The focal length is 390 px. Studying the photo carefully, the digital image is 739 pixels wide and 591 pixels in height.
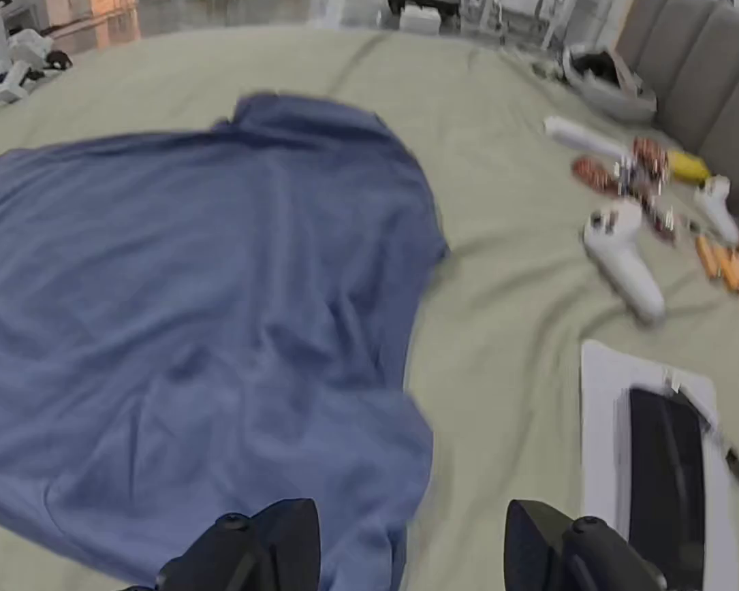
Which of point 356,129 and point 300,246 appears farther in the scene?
point 356,129

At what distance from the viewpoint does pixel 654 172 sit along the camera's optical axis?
0.462 meters

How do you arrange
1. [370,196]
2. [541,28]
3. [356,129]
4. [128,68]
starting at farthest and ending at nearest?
[541,28] > [128,68] > [356,129] > [370,196]

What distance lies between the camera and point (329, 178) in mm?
369

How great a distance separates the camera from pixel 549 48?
3090 mm

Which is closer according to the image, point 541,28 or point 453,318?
point 453,318

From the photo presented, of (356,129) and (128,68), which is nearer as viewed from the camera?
(356,129)

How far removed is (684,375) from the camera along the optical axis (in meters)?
0.250

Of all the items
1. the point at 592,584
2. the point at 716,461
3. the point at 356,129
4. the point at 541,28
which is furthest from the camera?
the point at 541,28

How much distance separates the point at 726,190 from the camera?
1.332ft

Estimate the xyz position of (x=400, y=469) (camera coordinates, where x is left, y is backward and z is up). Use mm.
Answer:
(-16, -199, -96)

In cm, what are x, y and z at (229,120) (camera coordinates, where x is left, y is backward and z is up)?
(15.7, -39.5, 19.7)

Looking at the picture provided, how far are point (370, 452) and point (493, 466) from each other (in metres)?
0.073

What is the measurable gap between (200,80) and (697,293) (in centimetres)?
75.6

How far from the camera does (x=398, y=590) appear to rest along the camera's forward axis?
0.157 m

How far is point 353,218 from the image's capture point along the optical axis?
0.333 meters

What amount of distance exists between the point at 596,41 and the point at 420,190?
3443 mm

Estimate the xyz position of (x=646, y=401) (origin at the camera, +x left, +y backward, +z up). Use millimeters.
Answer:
(-199, -223, -72)

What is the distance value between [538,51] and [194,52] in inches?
139.08

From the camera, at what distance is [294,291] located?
277 mm

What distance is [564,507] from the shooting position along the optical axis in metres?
0.184

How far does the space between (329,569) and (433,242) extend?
25.2cm

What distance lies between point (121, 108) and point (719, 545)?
851mm
